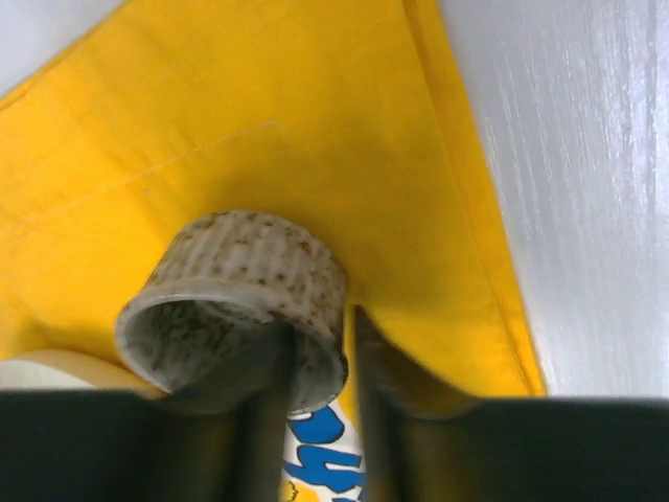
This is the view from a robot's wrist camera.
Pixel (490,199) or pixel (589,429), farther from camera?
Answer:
Pixel (490,199), I'd say.
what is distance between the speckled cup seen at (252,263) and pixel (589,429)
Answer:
Close to 92 millimetres.
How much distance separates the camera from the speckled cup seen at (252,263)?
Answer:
It's 113 millimetres away.
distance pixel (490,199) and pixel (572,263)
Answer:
About 30 millimetres, straight-line.
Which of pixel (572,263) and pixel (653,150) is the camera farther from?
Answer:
Pixel (572,263) is further.
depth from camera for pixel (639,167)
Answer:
93 millimetres, roughly.
